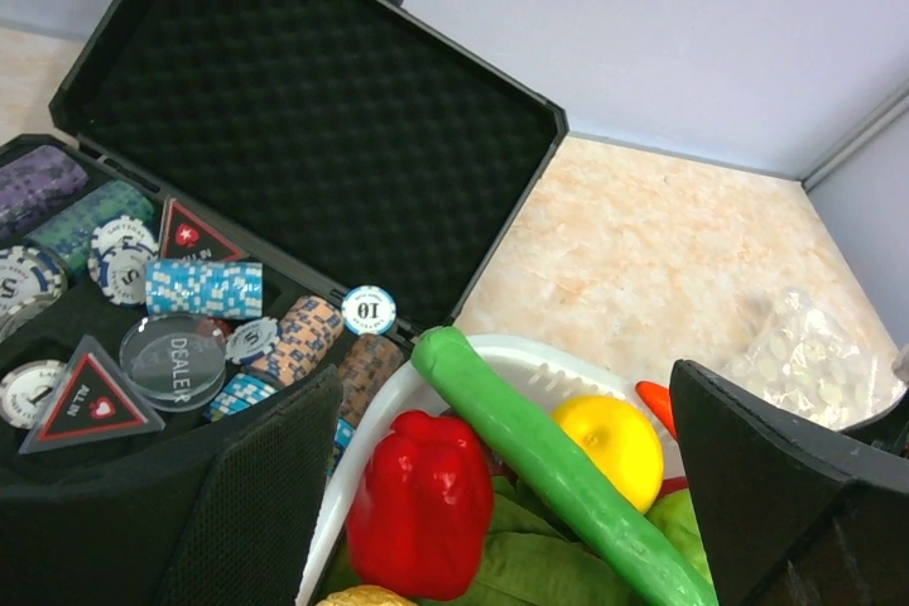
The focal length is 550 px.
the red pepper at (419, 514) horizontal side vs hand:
Left.
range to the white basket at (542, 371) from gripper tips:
191 millimetres.
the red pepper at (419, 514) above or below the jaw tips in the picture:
Below.
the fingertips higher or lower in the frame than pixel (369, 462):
Higher.
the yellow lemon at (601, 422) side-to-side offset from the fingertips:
51 millimetres to the right.
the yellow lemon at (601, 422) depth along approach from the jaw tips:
63 millimetres.
